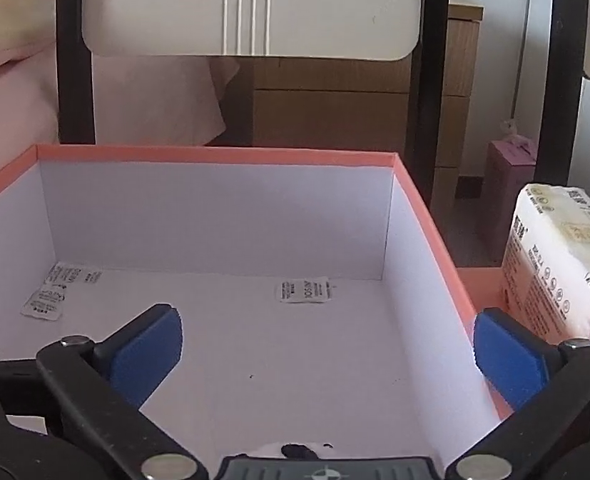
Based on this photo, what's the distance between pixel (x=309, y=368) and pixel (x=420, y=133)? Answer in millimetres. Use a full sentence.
From pixel (x=309, y=368) to pixel (x=420, y=133) it is 212 mm.

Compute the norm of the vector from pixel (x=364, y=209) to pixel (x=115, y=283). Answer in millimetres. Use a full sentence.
Measured in 3D, the distance from pixel (x=364, y=209) to pixel (x=115, y=283) is 209 mm.

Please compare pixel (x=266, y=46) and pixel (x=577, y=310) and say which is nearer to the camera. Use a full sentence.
The nearer to the camera, of pixel (x=266, y=46) and pixel (x=577, y=310), is pixel (x=577, y=310).

